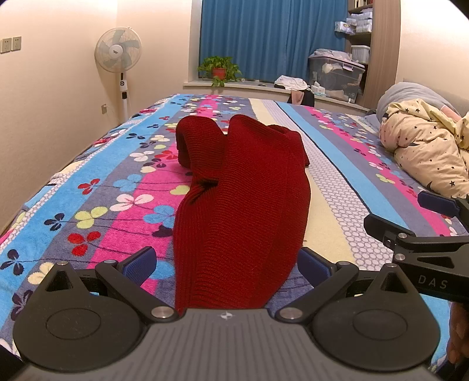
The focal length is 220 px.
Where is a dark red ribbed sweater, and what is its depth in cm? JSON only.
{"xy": [240, 225], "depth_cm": 30.0}
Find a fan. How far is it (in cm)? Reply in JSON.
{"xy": [117, 52], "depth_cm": 138.9}
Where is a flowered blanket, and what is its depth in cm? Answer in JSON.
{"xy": [114, 201], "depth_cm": 39.3}
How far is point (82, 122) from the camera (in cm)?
147.3
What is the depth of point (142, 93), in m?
1.88
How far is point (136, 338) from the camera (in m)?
0.05
